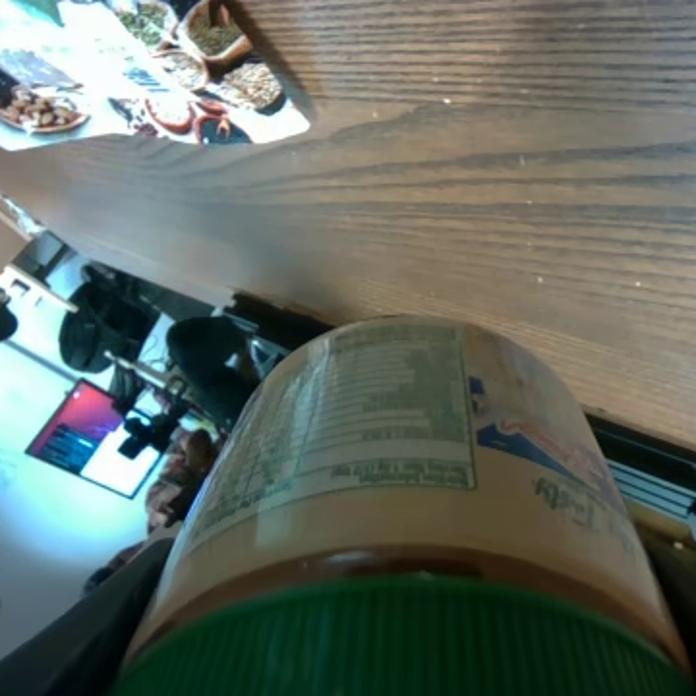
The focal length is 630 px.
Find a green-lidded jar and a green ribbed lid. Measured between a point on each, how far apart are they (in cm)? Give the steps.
Green-lidded jar: at (406, 559), depth ~ 6.2 cm
Green ribbed lid: at (393, 635), depth ~ 5.6 cm
Difference in the image plane ~ 0.5 cm
Depth difference = 6.2 - 5.6 = 0.6 cm
Straight-line distance = sqrt(difference in the image plane**2 + depth difference**2) = sqrt(0.5**2 + 0.6**2) = 0.8 cm
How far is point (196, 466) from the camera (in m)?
0.397
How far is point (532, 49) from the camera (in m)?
0.143
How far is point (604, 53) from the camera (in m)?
0.134
